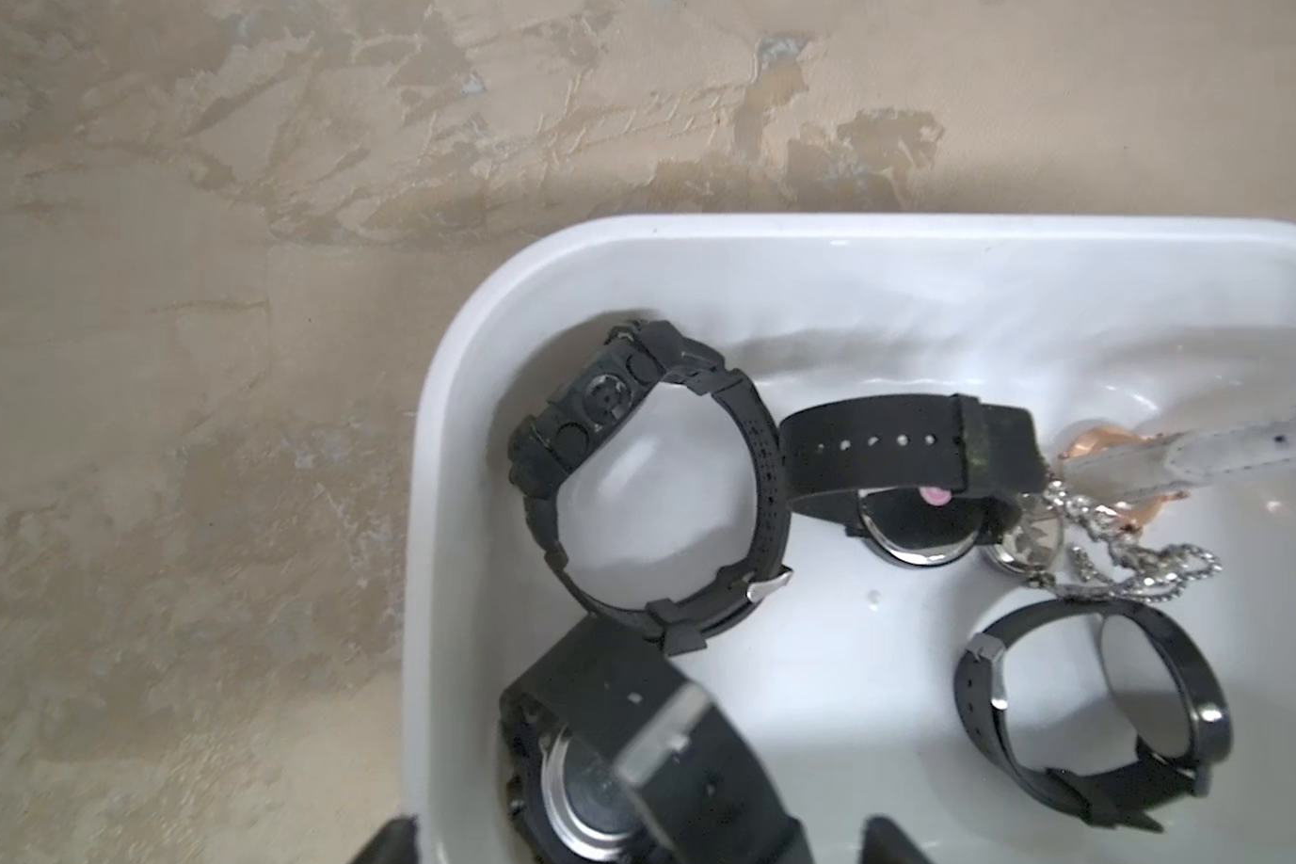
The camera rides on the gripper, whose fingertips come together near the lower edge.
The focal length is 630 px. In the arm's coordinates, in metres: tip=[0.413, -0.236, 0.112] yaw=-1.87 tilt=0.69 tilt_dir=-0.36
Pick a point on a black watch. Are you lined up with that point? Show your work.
Black watch: pixel (648, 788)
Where the gripper would land, going straight down: (637, 813)
Offset right in the image ≈ 0.002 m
Offset up in the image ≈ 0.004 m
Image right, in the arm's axes = (cos(yaw), sin(yaw)) = (cos(-1.87), sin(-1.87)) = (-0.295, -0.956)
Image up, in the arm's axes = (-sin(yaw), cos(yaw)) = (0.956, -0.295)
Move = offset right × image right + offset up × image up = 0.002 × (-0.295, -0.956) + 0.004 × (0.956, -0.295) = (0.003, -0.003) m
Goal = tip + move = (0.413, -0.236) + (0.003, -0.003) = (0.416, -0.239) m
Length of the move = √(0.003² + (-0.003)²) = 0.004 m
Lined up (within 0.02 m)? 0.004 < 0.02, so yes
